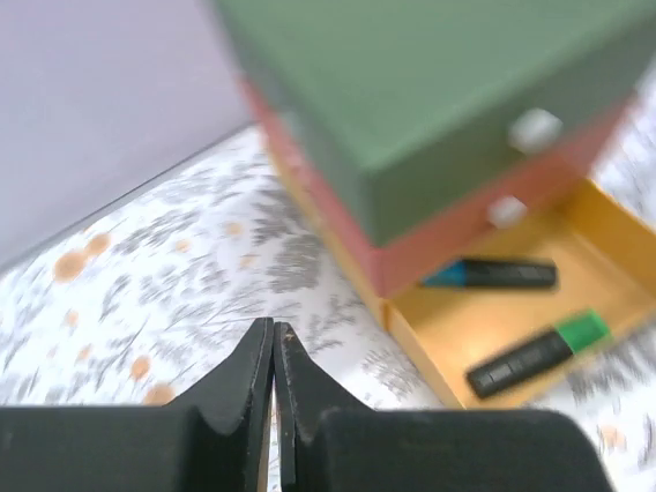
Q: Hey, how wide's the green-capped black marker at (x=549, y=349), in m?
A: 0.024 metres
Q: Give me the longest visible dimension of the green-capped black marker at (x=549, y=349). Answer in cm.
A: 11.0 centimetres
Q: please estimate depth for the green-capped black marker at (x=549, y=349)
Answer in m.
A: 0.335 metres
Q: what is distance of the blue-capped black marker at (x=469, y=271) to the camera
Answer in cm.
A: 37.3 centimetres
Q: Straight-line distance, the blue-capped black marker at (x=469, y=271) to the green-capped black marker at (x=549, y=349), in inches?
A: 3.2 inches
